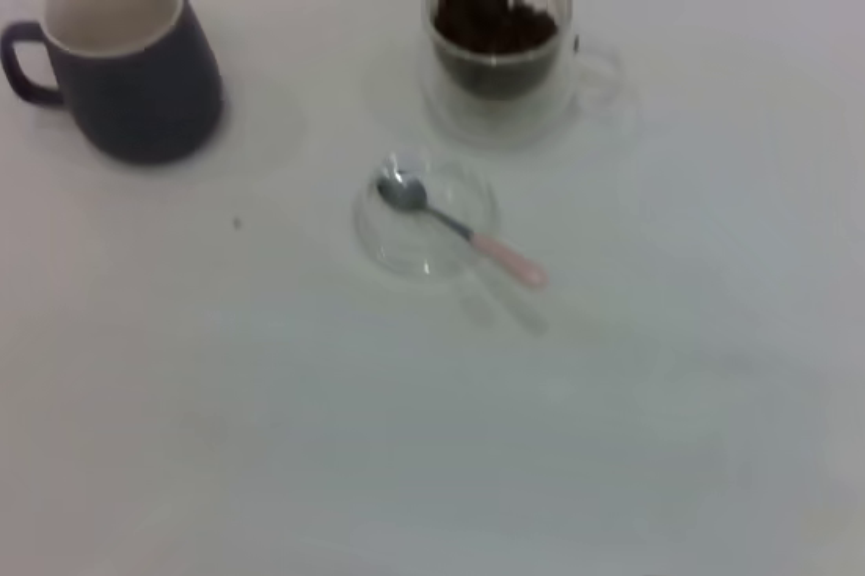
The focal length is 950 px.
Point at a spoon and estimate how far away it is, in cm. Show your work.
Pixel: (404, 192)
Edges: (378, 178), (547, 276)
Span in the image = sqrt((547 - 378)**2 + (276 - 178)**2) = 195 px
Actual span ~ 12.2 cm
Depth = focal length * actual span / span in the image = 950 * 12.2 / 195 = 59.4 cm
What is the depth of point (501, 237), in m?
0.569
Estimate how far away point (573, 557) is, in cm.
47.7
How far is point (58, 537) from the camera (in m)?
0.481
